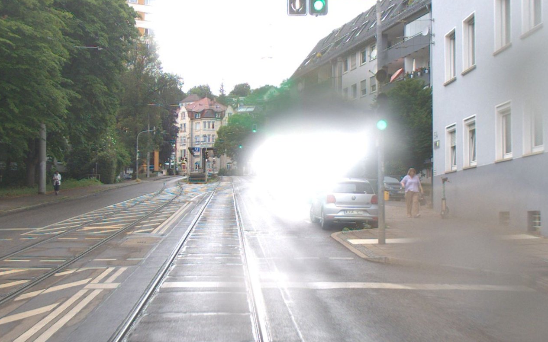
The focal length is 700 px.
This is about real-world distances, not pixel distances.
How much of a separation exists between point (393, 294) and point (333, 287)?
91cm

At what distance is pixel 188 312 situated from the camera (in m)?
8.46

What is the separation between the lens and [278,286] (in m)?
10.6

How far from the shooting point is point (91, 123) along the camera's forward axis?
189 ft

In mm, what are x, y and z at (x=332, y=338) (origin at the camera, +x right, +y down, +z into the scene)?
(605, 1650, 7217)

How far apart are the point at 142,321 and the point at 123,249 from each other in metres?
8.11

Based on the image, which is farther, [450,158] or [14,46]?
[14,46]

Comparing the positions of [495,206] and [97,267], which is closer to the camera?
[97,267]

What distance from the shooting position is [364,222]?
66.1 ft

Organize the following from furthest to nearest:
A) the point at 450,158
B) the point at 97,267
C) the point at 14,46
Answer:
the point at 14,46, the point at 450,158, the point at 97,267

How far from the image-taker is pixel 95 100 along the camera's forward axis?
4633 cm

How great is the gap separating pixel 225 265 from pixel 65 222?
1383cm

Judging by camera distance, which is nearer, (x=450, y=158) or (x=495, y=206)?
(x=495, y=206)

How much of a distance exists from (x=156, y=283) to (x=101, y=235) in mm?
9345

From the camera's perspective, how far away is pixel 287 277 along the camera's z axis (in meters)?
11.6

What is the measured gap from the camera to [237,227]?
2169 centimetres

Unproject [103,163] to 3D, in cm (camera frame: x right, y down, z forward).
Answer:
(-1718, -72, 6991)

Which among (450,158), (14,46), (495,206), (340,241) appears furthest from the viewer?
(14,46)

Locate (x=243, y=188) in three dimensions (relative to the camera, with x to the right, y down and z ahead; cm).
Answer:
(-310, 168, 7072)

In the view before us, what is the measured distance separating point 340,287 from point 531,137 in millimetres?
9431

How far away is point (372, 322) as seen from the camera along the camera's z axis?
26.3ft

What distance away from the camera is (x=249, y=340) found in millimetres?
7030

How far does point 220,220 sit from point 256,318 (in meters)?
16.3
